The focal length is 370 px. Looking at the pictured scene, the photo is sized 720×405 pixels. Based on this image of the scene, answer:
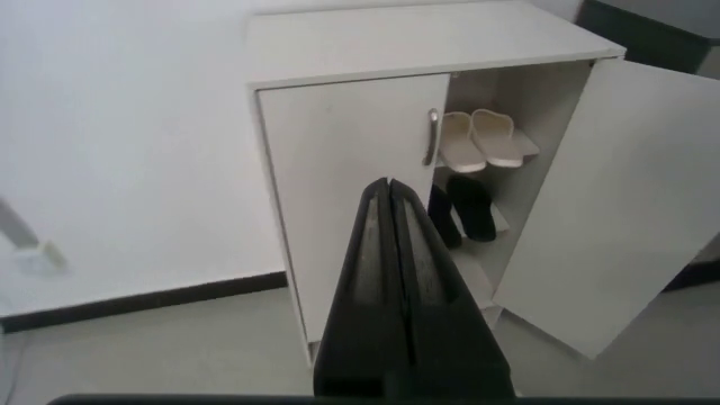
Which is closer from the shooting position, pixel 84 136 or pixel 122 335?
pixel 84 136

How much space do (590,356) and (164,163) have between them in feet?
3.17

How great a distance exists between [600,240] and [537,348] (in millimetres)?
455

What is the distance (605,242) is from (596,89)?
0.26m

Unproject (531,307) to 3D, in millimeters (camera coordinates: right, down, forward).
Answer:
(384, 224, 812)

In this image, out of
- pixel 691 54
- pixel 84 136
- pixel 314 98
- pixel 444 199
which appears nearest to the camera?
pixel 314 98

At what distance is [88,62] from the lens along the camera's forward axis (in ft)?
1.96

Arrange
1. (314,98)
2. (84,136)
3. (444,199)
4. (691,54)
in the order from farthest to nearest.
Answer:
(444,199), (84,136), (691,54), (314,98)

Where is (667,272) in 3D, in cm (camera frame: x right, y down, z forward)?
(49.3, 10.6, 58.1)

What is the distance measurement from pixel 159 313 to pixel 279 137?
795 mm

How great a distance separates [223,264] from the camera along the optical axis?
3.141 ft

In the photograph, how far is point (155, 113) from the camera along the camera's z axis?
67.0 cm

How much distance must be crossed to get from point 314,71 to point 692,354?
120.4 cm

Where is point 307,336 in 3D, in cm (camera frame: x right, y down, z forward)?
(-10.6, 27.4, 77.3)

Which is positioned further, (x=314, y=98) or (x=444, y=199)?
(x=444, y=199)

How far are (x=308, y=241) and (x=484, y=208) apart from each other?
1.425 ft

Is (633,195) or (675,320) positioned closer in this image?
(633,195)

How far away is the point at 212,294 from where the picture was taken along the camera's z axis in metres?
1.01

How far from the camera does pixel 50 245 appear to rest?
0.80 meters

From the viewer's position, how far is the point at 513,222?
0.77 m

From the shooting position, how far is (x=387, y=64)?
1.428 ft

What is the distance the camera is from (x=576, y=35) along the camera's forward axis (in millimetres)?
520

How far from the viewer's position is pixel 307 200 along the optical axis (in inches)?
20.51
